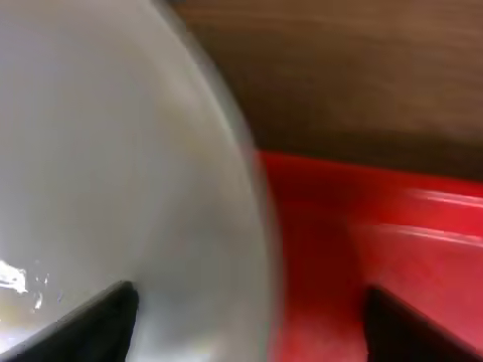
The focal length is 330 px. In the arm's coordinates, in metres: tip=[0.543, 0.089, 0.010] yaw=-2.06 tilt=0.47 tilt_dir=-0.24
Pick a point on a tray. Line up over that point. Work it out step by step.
Tray: pixel (432, 250)
Where the gripper would land: (248, 294)
Offset right in the image: about 0.055 m
Offset up in the image: about 0.013 m
Image right, in the arm's axes = (cos(yaw), sin(yaw)) = (cos(-2.06), sin(-2.06)) = (-0.470, -0.883)
Image up, in the arm's axes = (-sin(yaw), cos(yaw)) = (0.883, -0.470)
Move = offset right * image right + offset up * image up = 0.055 * (-0.470, -0.883) + 0.013 * (0.883, -0.470) = (-0.014, -0.055) m
Goal = tip + move = (0.543, 0.089) + (-0.014, -0.055) = (0.529, 0.034) m
Distance to move = sqrt((-0.014)^2 + (-0.055)^2) = 0.057 m
Lined up before the move (within 0.02 m)? 0.057 >= 0.02, so no
